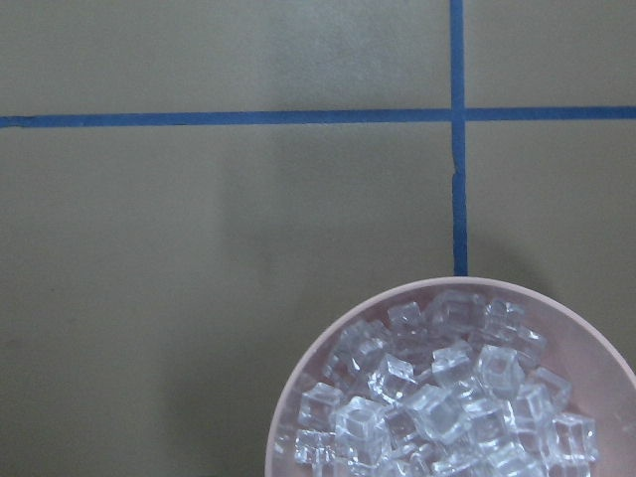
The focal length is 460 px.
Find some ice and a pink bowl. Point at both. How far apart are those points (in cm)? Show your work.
Ice: at (319, 402), depth ≈ 27.8 cm
Pink bowl: at (579, 353), depth ≈ 26.0 cm
Gap in the image plane ≈ 15.1 cm
Depth gap = 27.8 - 26.0 = 1.8 cm
Distance = sqrt(gap in the image plane^2 + depth gap^2) = sqrt(15.1^2 + 1.8^2) = 15.2 cm
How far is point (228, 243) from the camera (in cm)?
34.7
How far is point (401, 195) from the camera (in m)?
0.344
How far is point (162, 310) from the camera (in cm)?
34.5
